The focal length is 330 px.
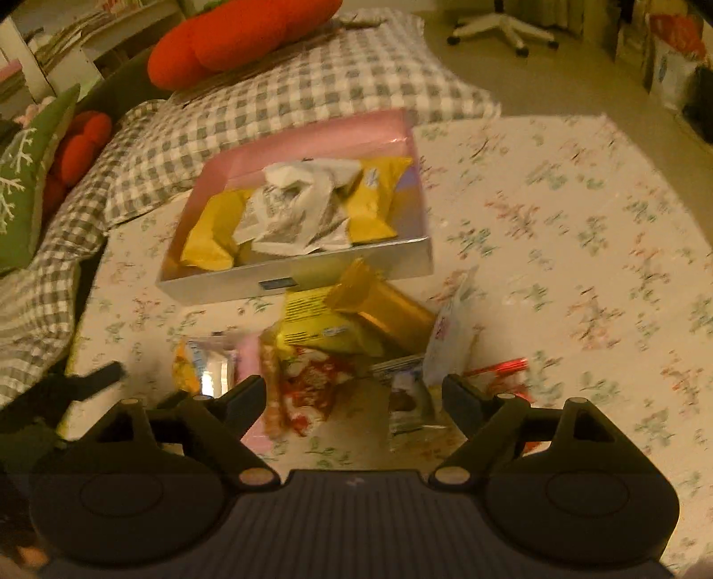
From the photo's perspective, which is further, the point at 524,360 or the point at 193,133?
the point at 193,133

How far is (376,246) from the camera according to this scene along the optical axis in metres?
0.224

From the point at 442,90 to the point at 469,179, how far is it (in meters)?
0.141

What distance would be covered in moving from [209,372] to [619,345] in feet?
0.976

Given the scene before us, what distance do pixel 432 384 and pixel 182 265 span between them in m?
0.263

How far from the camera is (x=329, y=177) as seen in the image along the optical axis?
0.702 ft

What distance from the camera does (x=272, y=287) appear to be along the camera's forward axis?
0.877ft

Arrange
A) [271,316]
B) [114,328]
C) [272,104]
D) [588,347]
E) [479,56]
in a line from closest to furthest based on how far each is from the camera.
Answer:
[588,347]
[271,316]
[114,328]
[272,104]
[479,56]

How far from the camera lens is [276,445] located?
0.222m

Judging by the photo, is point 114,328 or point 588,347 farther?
point 114,328

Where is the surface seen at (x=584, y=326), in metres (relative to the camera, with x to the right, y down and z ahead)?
(0.172, 0.017, 0.203)

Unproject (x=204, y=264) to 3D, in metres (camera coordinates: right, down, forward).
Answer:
(-0.139, -0.037, 0.287)

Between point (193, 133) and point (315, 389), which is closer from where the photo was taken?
point (315, 389)

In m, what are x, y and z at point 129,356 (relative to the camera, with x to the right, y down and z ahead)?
(-0.243, 0.058, 0.297)

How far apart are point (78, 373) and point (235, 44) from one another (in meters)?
0.488

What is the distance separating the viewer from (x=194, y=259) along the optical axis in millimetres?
290

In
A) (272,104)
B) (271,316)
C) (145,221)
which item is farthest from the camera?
(145,221)

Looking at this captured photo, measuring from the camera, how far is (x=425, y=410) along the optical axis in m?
0.193

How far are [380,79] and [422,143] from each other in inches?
3.96

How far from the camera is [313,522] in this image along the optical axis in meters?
0.044

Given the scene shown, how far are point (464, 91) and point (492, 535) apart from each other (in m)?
0.436

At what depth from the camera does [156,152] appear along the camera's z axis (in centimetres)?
37.6

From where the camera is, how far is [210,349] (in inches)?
8.64
